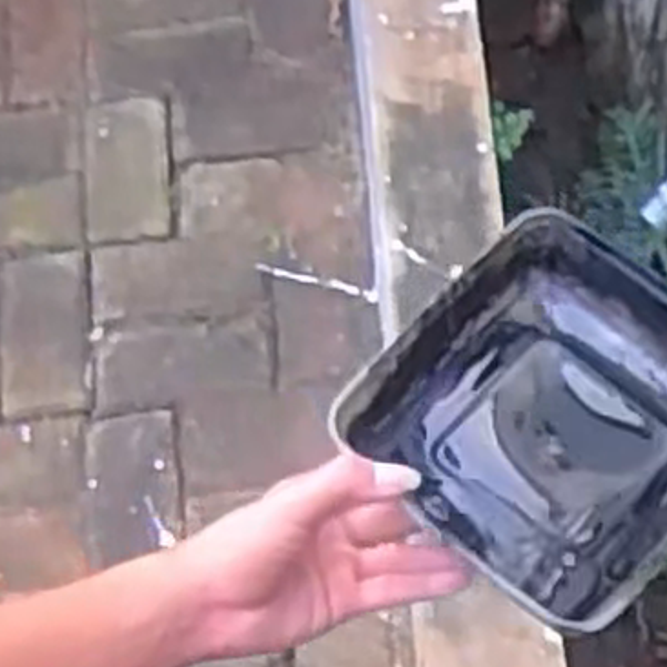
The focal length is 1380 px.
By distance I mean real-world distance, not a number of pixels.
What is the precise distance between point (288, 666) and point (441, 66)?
67.4 centimetres

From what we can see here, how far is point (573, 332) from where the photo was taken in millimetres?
678

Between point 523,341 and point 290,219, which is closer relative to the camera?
point 523,341

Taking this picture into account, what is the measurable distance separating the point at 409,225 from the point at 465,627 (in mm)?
427

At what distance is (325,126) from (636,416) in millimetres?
1135

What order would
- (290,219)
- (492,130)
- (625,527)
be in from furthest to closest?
(290,219)
(492,130)
(625,527)

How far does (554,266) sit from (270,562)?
21.0 centimetres

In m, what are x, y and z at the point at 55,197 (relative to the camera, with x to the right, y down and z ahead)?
(-0.337, -0.164, 1.724)

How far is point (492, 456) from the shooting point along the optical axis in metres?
0.66

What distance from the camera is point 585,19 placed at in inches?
87.22

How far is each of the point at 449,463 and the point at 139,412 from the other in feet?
3.17

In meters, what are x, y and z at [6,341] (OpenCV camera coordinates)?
(-0.380, 0.011, 1.643)

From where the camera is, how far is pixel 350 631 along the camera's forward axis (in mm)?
1425

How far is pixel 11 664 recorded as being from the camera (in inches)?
22.38

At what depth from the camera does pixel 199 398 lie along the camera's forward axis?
1.57m

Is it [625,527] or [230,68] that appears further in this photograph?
[230,68]

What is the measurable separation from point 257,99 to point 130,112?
0.16m

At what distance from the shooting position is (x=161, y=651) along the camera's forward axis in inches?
23.41

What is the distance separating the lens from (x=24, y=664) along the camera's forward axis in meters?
0.57

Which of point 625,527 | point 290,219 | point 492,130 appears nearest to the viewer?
point 625,527

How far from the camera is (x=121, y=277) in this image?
5.450 feet

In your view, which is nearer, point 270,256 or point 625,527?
point 625,527

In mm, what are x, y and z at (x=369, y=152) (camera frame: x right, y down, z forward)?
(41, -200, 1548)
